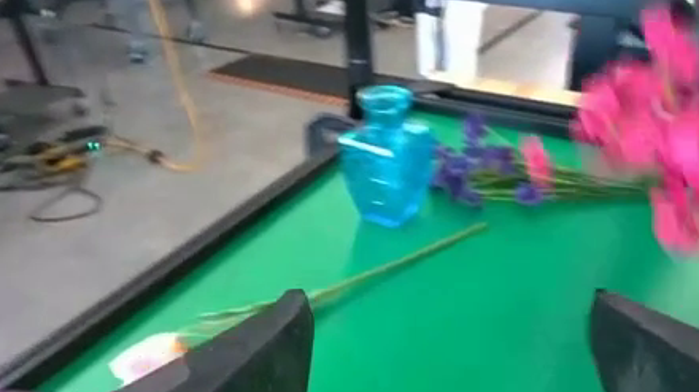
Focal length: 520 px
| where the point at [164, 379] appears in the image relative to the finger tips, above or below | Below. |
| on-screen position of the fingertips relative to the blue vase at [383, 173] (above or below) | Below. |
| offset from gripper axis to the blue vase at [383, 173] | 3 cm to the left, 6 cm down. |
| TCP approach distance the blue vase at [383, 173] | 36 cm. |
